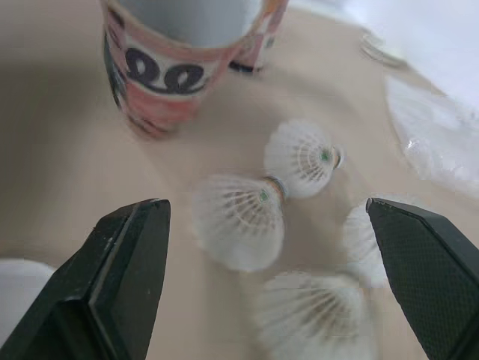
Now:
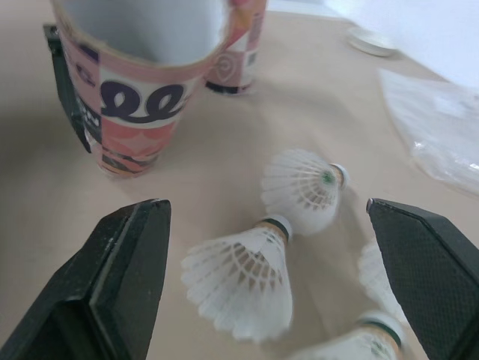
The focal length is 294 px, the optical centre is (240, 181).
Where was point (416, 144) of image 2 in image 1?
[410, 143]
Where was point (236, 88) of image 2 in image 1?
[252, 68]
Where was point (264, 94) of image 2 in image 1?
[276, 79]
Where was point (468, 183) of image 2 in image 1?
[450, 184]
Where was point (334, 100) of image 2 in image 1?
[340, 95]
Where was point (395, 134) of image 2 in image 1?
[392, 133]
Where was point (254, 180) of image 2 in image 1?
[258, 147]
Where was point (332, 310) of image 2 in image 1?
[314, 260]
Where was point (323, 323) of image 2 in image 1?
[305, 269]
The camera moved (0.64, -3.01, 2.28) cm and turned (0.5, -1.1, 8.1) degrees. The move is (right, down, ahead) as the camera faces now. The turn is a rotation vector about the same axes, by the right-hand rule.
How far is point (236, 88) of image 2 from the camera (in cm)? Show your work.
In image 1: (252, 68)
Lens distortion: small
Without the rotation = (252, 68) rotated by (-0.5, 1.1, -8.1) degrees = (242, 70)
Shift in y = 70 - 88 = -18 px
Pixels from centre = 70 - 181 = -111 px
Depth = (focal length × move down - pixels from centre × move ahead) / shift = (294 × (-3.01) - (-111) × 2.28) / (-18) = (-884.94 - (-253.08)) / (-18) = -631.86 / (-18) = 35.1 cm
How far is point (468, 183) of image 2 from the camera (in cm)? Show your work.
In image 1: (450, 184)
Lens distortion: small
Without the rotation = (450, 184) rotated by (-0.5, 1.1, -8.1) degrees = (457, 156)
Shift in y = 156 - 183 = -27 px
Pixels from centre = 156 - 181 = -25 px
Depth = (focal length × move down - pixels from centre × move ahead) / shift = (294 × (-3.01) - (-25) × 2.28) / (-27) = (-884.94 - (-57)) / (-27) = -827.94 / (-27) = 30.7 cm
